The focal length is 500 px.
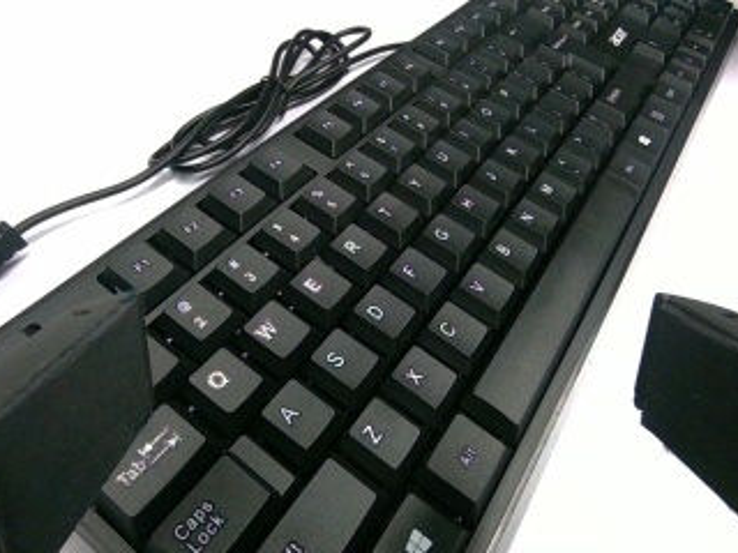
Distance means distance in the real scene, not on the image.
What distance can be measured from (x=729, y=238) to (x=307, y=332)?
0.19 m

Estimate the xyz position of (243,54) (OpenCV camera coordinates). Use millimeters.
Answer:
(-62, -110, 245)

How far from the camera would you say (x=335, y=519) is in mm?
109

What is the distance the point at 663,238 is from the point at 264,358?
16.9 centimetres

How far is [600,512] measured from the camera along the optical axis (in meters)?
0.14

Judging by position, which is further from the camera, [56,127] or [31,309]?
[56,127]

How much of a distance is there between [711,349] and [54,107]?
234 millimetres

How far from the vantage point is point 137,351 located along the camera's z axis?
78 mm

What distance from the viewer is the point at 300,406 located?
0.12 m

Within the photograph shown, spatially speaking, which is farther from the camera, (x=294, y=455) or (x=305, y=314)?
(x=305, y=314)

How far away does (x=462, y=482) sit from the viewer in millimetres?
119

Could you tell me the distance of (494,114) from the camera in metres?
0.21

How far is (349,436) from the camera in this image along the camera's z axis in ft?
0.39

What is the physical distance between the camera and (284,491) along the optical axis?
11.1 cm

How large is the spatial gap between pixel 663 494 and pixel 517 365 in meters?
0.06

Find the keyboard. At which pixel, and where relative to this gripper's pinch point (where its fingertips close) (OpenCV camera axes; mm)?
(402,266), offset (5, -11, 39)

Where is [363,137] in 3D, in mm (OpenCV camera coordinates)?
(-2, -53, 191)

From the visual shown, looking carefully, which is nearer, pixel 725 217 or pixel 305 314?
pixel 305 314
